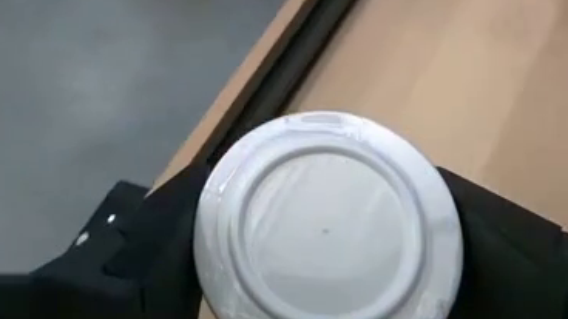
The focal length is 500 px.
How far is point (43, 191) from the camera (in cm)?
120.7
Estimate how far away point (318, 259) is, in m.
0.08
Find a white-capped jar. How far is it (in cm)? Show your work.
Location: (327, 239)
Opposite edges: (195, 242), (462, 242)
Apparent size = 462 - 195 = 267 px
Real size ~ 4.5 cm
Distance from the camera = focal length * real size / apparent size = 500 * 4.5 / 267 = 8.4 cm
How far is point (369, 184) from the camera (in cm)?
8.5
